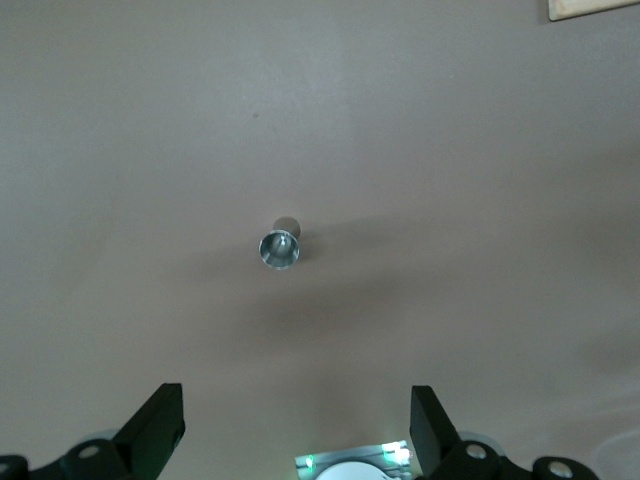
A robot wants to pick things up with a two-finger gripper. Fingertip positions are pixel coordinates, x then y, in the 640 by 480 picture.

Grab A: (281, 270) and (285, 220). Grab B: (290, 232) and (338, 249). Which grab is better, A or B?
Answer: A

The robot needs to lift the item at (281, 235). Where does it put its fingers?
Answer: [[256, 237], [305, 253]]

